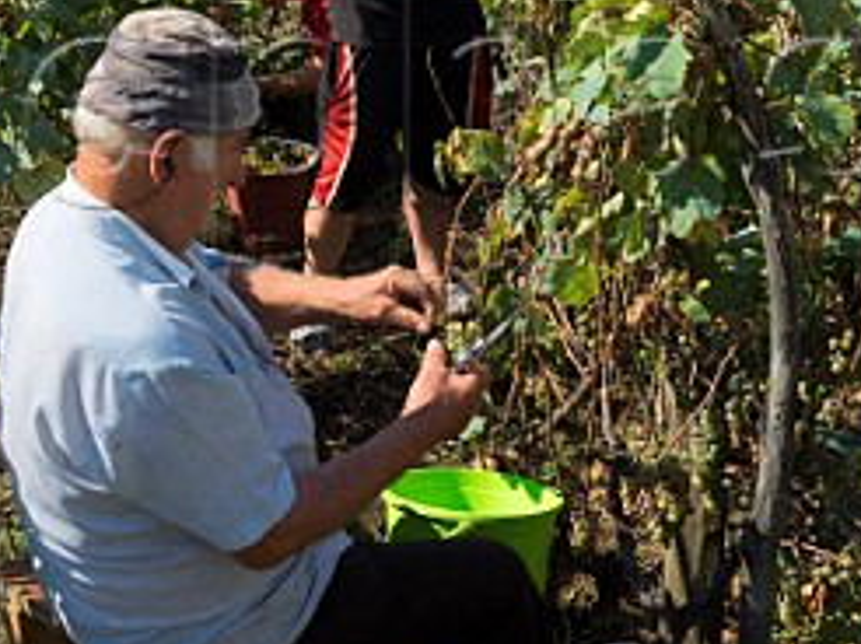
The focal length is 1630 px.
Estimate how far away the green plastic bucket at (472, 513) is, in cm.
269.3
